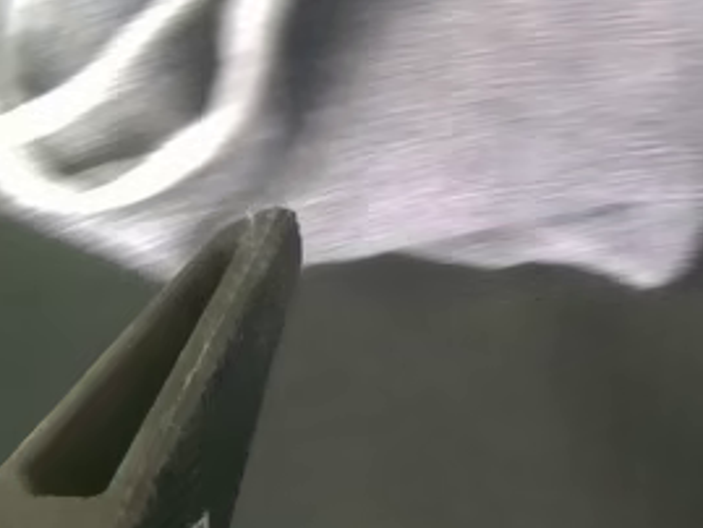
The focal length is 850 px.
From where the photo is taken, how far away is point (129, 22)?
20.3 cm

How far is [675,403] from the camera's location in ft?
0.735

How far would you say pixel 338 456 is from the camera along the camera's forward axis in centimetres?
25.1

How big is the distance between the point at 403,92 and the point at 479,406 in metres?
0.100

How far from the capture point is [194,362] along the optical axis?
0.333 feet

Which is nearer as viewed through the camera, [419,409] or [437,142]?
[437,142]

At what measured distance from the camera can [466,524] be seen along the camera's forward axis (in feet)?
0.809

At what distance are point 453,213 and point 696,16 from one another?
0.064 metres

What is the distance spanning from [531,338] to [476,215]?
0.067 metres

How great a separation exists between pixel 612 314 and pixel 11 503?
17.1 cm

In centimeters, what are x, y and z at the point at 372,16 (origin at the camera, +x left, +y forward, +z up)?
(-0.5, 17.7, 5.0)

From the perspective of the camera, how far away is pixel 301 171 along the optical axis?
0.188 meters

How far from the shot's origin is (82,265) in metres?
0.255

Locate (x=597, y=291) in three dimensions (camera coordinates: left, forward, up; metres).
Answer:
(-0.066, 0.223, -0.007)

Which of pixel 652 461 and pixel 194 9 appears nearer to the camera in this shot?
pixel 194 9

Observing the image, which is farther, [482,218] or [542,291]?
[542,291]

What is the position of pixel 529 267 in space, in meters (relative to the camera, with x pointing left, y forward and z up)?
(-0.048, 0.226, -0.001)

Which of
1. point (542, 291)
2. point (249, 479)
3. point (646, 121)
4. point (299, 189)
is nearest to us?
point (646, 121)

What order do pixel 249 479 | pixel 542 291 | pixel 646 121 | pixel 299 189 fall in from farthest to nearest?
pixel 249 479
pixel 542 291
pixel 299 189
pixel 646 121

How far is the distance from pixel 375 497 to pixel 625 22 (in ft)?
0.504

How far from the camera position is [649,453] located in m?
0.229

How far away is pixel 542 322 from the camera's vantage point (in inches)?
8.97

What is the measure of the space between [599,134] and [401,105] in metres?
0.041
